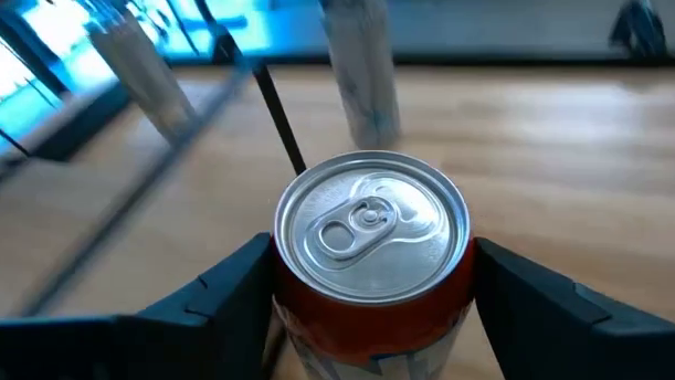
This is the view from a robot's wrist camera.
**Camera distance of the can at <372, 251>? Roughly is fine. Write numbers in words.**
ten centimetres

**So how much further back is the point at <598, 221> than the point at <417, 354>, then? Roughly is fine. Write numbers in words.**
nineteen centimetres

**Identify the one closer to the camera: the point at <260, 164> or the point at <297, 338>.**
the point at <297, 338>

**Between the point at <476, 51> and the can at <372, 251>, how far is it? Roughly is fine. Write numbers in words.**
forty-five centimetres

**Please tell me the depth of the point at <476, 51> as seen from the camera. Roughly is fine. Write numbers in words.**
forty-six centimetres

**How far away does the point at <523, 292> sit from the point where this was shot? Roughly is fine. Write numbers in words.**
eight centimetres

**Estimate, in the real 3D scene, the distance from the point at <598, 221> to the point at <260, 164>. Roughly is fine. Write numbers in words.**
thirty-four centimetres

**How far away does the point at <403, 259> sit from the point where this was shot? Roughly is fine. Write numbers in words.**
nine centimetres

